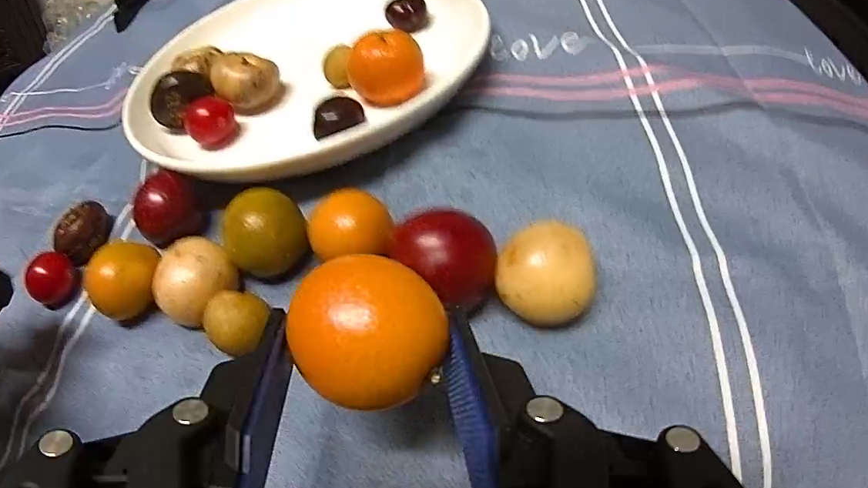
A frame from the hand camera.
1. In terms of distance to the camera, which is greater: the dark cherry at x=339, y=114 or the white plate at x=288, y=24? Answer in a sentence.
Between the white plate at x=288, y=24 and the dark cherry at x=339, y=114, the one that lies farther from the camera is the white plate.
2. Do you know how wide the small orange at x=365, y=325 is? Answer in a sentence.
For the small orange at x=365, y=325, the width is 0.036m.
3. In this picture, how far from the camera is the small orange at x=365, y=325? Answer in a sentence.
The camera's distance to the small orange at x=365, y=325 comes out to 0.100m.
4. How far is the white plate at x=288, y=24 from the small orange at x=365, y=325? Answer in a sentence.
Measured point to point, the white plate at x=288, y=24 and the small orange at x=365, y=325 are 0.342m apart.
